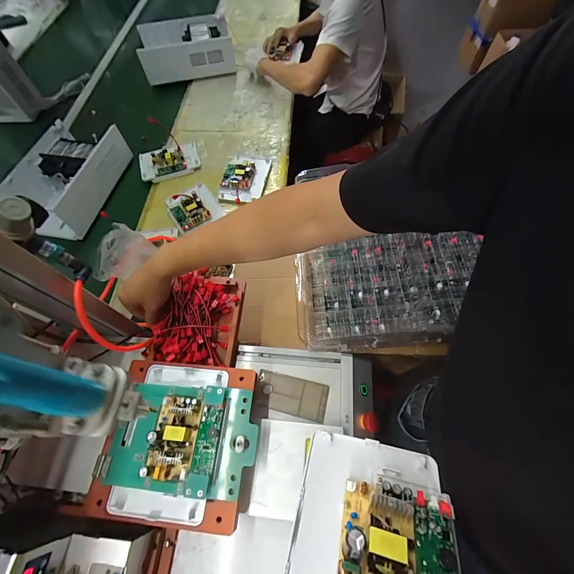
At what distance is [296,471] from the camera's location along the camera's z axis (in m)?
0.422

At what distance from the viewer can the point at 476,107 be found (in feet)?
0.659

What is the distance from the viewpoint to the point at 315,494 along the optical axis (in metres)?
0.277

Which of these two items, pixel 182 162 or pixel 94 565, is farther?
pixel 182 162

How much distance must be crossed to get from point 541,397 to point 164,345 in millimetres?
502

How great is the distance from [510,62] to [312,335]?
402mm

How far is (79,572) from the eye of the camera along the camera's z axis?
0.334m

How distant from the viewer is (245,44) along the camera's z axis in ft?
4.223

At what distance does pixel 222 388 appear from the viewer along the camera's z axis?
0.429m

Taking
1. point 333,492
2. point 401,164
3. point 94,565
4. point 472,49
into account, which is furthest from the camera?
point 472,49

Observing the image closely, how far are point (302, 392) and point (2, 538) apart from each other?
15.15 inches

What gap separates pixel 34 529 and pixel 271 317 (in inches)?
18.40

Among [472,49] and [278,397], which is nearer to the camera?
[278,397]

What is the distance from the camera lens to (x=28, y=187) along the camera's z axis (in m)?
0.861

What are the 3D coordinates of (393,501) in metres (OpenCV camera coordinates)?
(0.090, 0.181, 0.246)

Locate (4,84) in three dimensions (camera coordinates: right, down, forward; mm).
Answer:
(-962, -690, 995)

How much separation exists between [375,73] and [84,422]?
1340 mm

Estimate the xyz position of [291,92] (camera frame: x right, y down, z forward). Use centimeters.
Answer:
(1.6, -69.4, 104.0)

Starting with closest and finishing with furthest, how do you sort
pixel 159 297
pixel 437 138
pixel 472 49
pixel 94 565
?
pixel 437 138 < pixel 94 565 < pixel 159 297 < pixel 472 49

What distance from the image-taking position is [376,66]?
1.076 meters

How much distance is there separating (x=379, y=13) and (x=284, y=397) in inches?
47.87

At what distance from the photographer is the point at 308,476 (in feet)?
0.956

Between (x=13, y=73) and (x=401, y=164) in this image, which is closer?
(x=401, y=164)
